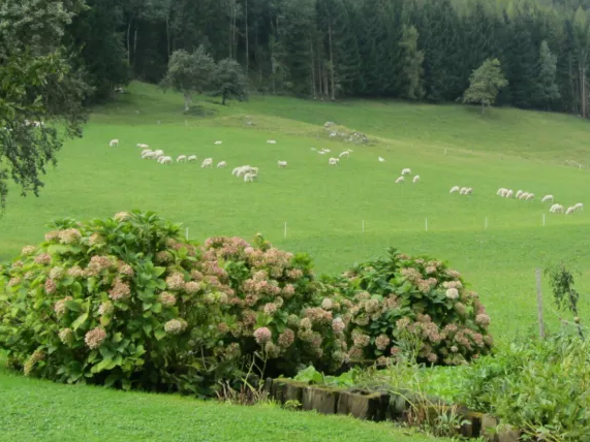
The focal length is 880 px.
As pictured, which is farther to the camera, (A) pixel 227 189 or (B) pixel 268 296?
(A) pixel 227 189

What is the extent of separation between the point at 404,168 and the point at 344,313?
50.1 m

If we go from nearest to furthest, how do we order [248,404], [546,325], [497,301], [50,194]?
[248,404] < [546,325] < [497,301] < [50,194]

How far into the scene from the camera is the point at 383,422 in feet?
27.3

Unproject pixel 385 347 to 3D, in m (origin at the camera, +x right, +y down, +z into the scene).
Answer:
(1.21, 1.68, 11.64)

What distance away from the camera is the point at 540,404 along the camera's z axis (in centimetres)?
714

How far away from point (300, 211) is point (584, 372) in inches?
1506

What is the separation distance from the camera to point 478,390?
8119mm

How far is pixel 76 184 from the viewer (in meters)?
48.2

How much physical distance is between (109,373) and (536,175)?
60489 millimetres

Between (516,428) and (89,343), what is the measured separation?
4.60 meters

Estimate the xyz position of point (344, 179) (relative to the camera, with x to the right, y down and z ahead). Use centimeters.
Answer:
(316, -266, 5575)

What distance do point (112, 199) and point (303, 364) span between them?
3559 centimetres

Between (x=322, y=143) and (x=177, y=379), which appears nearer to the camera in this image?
(x=177, y=379)

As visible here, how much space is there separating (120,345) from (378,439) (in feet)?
11.3

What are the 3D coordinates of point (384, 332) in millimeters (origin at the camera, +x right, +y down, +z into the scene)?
(1198, 1480, 11670)

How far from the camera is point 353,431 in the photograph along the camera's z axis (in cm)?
777

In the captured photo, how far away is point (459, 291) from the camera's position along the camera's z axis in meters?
12.0

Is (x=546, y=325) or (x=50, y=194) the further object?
(x=50, y=194)

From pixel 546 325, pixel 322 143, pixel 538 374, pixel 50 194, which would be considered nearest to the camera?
pixel 538 374

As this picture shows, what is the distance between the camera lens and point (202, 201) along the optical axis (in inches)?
1805

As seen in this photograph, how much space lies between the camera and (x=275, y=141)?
66708 mm

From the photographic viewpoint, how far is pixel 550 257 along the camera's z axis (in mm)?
36295
